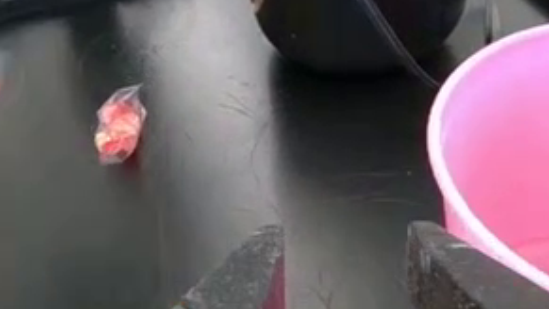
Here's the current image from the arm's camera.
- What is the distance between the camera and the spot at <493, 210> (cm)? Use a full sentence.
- As far as I can tell, the spot at <493, 210> is 27.4 centimetres from the camera.
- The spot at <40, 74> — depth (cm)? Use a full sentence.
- Seen from the camera, the spot at <40, 74> lies at a depth of 48.5 centimetres.
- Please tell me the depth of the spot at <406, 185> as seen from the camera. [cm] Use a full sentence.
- The camera's distance to the spot at <406, 185> comes out to 35.0 centimetres.
